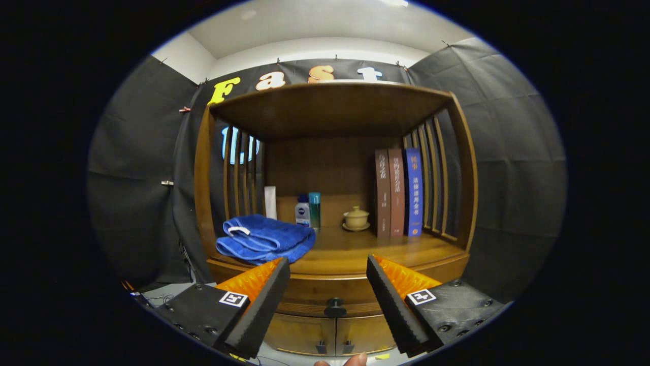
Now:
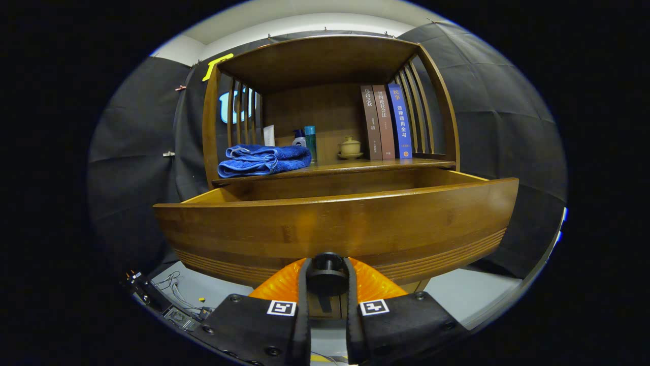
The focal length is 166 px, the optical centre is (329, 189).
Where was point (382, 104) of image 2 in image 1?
[397, 175]
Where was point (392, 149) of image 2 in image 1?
[401, 226]
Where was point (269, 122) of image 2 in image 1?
[271, 178]
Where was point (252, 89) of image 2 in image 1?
[253, 137]
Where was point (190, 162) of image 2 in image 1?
[187, 194]
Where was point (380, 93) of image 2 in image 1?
[395, 160]
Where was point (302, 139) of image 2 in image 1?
[306, 206]
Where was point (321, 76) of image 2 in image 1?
[330, 129]
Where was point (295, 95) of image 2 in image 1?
[300, 148]
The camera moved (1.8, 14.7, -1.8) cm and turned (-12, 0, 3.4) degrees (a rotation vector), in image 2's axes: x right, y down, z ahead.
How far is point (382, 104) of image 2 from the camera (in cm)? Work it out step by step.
In image 1: (397, 175)
Lens distortion: too large to triangulate
Depth by eye ≈ 41.1 cm
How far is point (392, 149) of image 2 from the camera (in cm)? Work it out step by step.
In image 1: (401, 226)
Lens distortion: too large to triangulate
Depth by eye ≈ 44.6 cm
